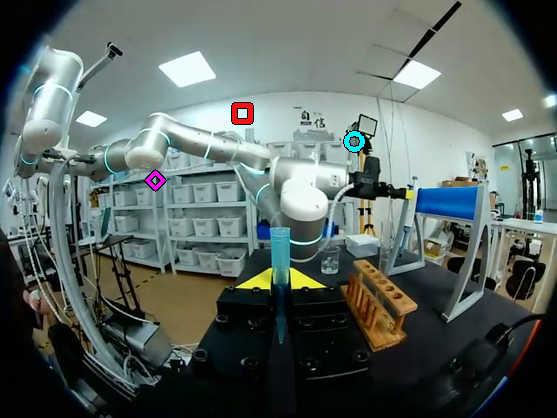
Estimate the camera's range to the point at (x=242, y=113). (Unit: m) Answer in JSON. {"answer_m": 2.53}
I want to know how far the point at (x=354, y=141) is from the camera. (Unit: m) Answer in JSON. {"answer_m": 1.90}
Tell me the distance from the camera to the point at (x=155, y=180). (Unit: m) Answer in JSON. {"answer_m": 2.03}
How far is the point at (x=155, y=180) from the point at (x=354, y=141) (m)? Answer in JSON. {"answer_m": 2.56}
